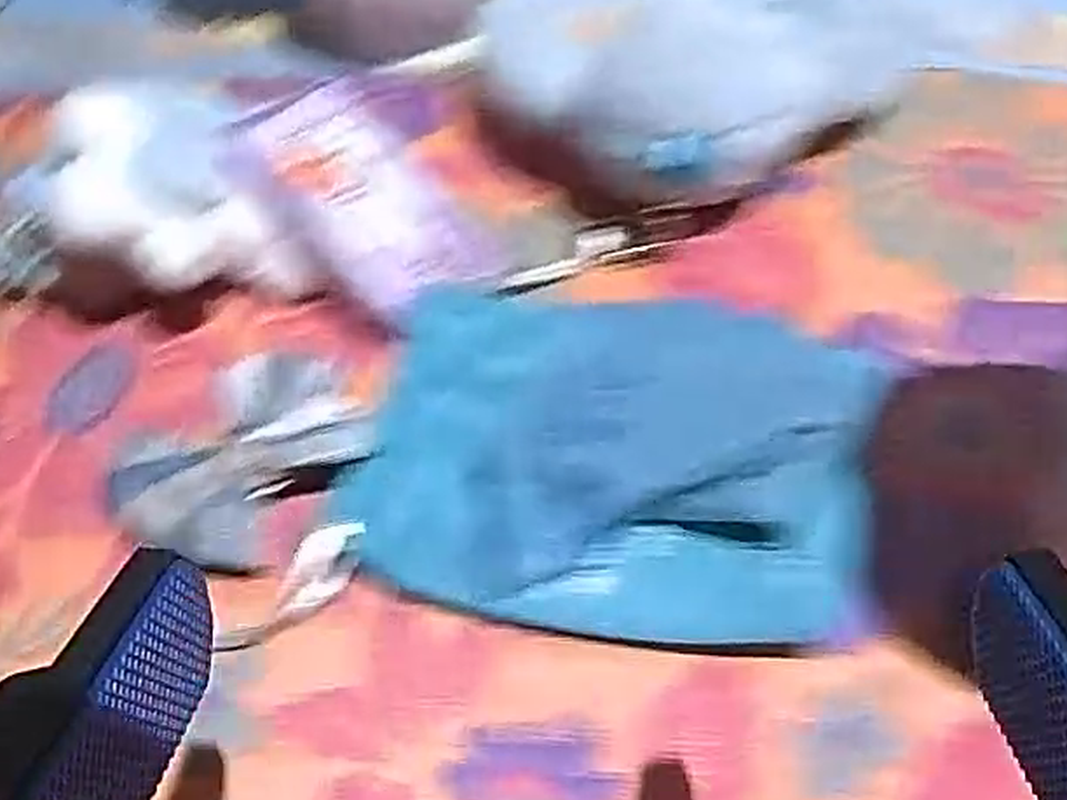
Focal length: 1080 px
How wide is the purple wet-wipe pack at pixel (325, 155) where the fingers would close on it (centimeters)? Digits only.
4.0
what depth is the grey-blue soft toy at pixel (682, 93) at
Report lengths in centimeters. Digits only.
30.0
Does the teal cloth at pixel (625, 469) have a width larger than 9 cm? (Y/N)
Y
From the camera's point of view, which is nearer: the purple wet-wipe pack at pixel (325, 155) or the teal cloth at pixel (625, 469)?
teal cloth
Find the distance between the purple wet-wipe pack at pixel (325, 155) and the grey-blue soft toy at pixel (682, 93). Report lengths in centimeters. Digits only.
10.5
